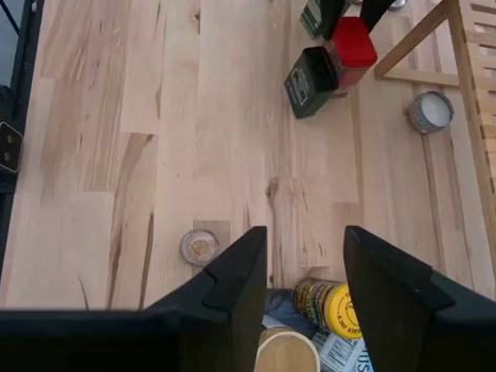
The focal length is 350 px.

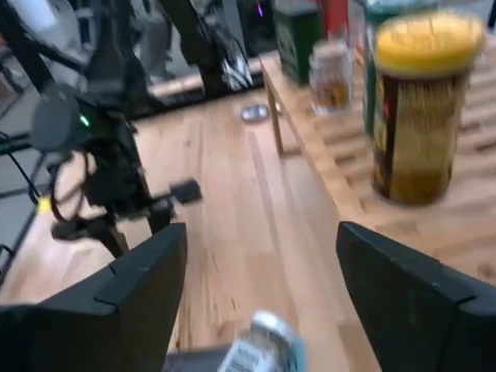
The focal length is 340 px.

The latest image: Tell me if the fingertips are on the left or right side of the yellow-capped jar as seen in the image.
left
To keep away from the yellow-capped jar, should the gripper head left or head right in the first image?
left
